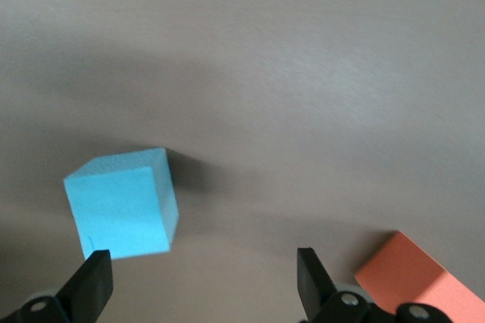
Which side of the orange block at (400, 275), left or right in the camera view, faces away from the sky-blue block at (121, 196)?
right
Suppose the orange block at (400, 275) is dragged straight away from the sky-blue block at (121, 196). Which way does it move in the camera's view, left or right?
right
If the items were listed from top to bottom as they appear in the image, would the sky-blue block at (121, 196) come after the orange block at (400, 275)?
no
